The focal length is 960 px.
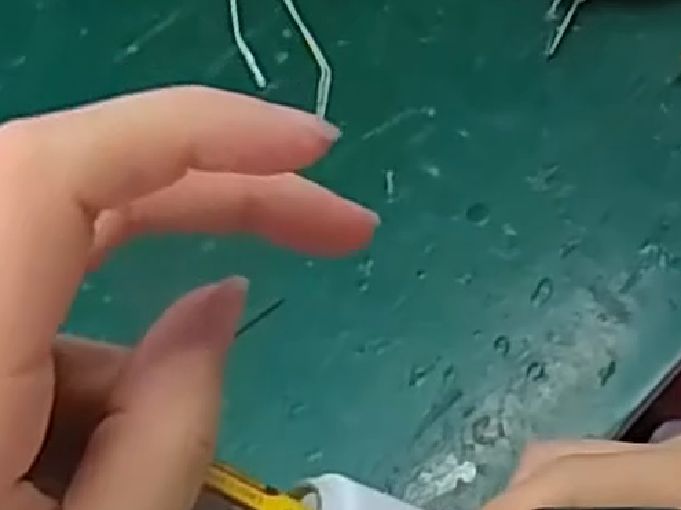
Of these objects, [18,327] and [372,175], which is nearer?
[18,327]

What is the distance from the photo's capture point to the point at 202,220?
170 millimetres

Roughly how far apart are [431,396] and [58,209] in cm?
21.5

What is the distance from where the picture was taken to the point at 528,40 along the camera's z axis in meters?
0.381

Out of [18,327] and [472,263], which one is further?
[472,263]

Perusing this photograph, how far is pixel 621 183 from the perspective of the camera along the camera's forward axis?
13.72 inches

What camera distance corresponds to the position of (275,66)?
396mm

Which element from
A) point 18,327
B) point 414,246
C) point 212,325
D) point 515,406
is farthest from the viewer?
point 414,246

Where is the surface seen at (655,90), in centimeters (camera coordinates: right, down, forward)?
(12.3, -6.5, 36.2)

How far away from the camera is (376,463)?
1.054 ft

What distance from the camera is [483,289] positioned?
341 mm

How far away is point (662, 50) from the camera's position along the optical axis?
36.7cm

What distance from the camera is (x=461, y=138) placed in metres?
0.369

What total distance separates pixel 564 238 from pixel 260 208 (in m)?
0.195

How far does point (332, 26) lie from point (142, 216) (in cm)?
25.1

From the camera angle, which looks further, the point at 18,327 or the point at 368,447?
the point at 368,447

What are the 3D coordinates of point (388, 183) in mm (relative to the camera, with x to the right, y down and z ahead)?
(18, -27, 365)

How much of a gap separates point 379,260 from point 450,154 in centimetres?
5.1

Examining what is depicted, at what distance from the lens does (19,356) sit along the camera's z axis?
0.445 ft

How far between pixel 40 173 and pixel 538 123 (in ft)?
0.861

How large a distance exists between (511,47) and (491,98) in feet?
0.083

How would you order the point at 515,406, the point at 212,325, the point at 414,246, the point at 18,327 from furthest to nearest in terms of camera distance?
the point at 414,246 → the point at 515,406 → the point at 212,325 → the point at 18,327

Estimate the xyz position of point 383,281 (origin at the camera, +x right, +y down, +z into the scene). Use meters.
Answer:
(0.016, 0.009, 0.350)
